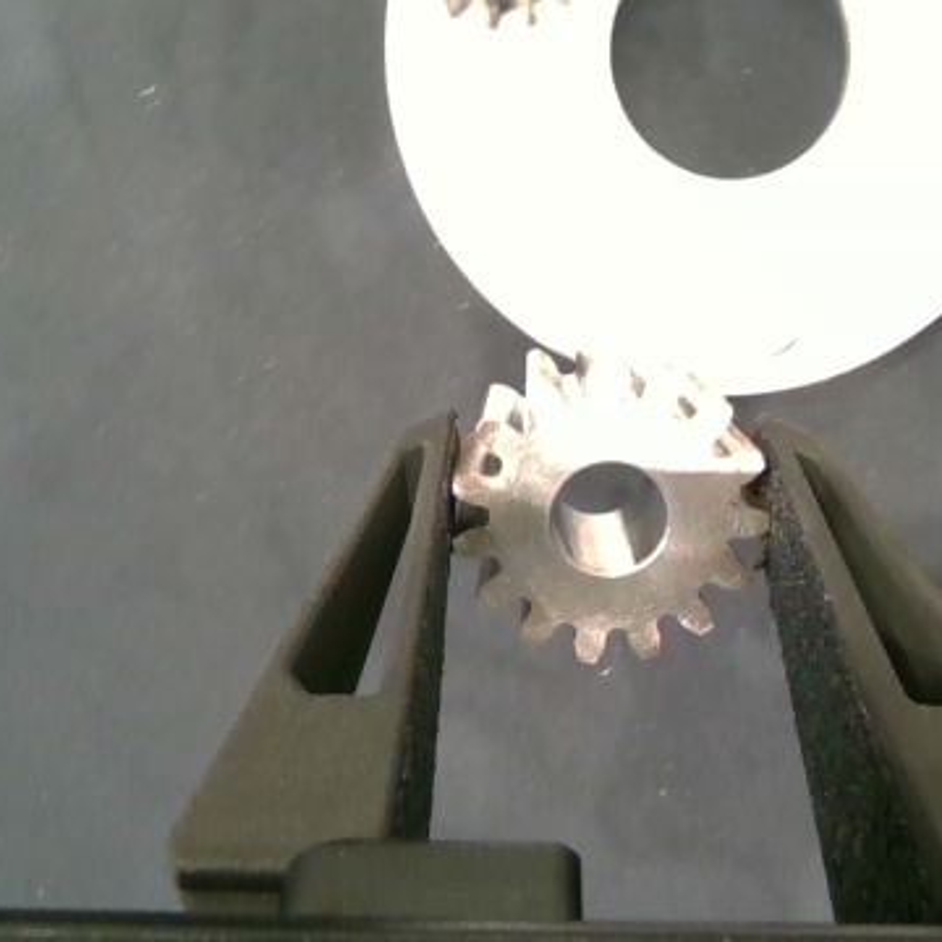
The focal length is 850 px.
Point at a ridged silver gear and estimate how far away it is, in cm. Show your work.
Location: (610, 414)
Opposite edges: (576, 652), (641, 369)
Span in pixels = √((641 − 576)² + (652 − 369)²) = 290 px
True span ≈ 3.9 cm
Distance = focal length × true span / span in pixels = 850 × 3.9 / 290 = 11.4 cm
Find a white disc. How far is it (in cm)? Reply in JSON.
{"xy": [760, 278], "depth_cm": 17.8}
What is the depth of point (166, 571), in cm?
19.7
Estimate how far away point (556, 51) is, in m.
0.171
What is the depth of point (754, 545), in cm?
11.6
